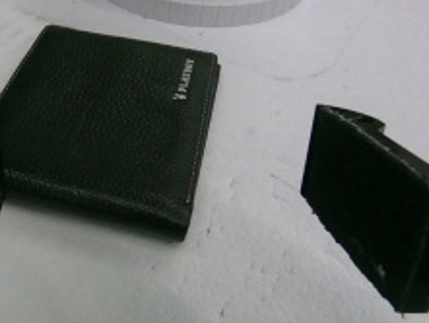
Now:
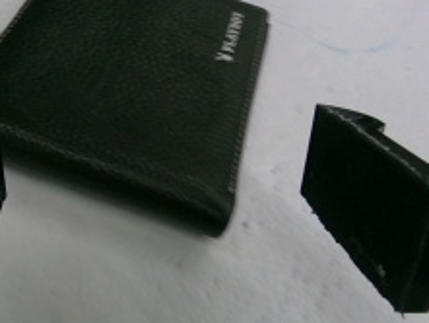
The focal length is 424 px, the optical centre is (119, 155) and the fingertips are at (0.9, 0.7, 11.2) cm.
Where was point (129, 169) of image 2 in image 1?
[103, 193]
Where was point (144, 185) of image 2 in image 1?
[116, 204]
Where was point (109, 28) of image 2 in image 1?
[83, 84]
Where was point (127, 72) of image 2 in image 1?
[99, 118]
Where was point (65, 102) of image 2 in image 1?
[49, 146]
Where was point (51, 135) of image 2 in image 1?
[39, 173]
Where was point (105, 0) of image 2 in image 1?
[79, 63]
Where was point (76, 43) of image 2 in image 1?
[57, 100]
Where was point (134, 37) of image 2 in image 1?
[104, 89]
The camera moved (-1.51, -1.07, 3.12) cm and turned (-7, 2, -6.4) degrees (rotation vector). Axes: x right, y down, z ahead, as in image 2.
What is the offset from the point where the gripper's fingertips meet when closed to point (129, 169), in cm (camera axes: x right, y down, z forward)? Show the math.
Match in image 1: (103, 193)
Lens distortion: small
Without the rotation = (103, 193) rotated by (7, -2, 6.4) degrees = (87, 138)
Shift in x = 87 - 129 = -42 px
Pixels from centre = 87 - 119 = -32 px
Depth = (focal length · move right - pixels from centre · move ahead) / shift = (424 · (-1.51) - (-32) · 3.12) / (-42) = (-640.24 - (-99.84)) / (-42) = -540.4 / (-42) = 12.9 cm
Right of the camera = (x - centre x) · depth / focal length = (129 - 119) · 12.9 / 424 = 0.3 cm
Down from the camera = (y - centre y) · depth / focal length = (169 - 155) · 12.9 / 424 = 0.4 cm
Offset = (right, down, depth) - fingertips = (0.3, 0.4, 12.9) - (0.9, 0.7, 11.2) = (-0.6, -0.3, 1.7) cm
Between the fingers? no
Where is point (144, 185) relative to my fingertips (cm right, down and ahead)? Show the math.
Match in image 1: (116, 204)
Lens distortion: small
Without the rotation = (116, 204) rotated by (7, -2, 6.4) degrees = (99, 151)
Shift in x = 99 - 144 = -45 px
Pixels from centre = 99 - 119 = -20 px
Depth = (focal length · move right - pixels from centre · move ahead) / shift = (424 · (-1.51) - (-20) · 3.12) / (-45) = (-640.24 - (-62.4)) / (-45) = -577.84 / (-45) = 12.8 cm
Right of the camera = (x - centre x) · depth / focal length = (144 - 119) · 12.8 / 424 = 0.8 cm
Down from the camera = (y - centre y) · depth / focal length = (185 - 155) · 12.8 / 424 = 0.9 cm
Offset = (right, down, depth) - fingertips = (0.8, 0.9, 12.8) - (0.9, 0.7, 11.2) = (-0.1, 0.2, 1.6) cm
Between the fingers? maybe
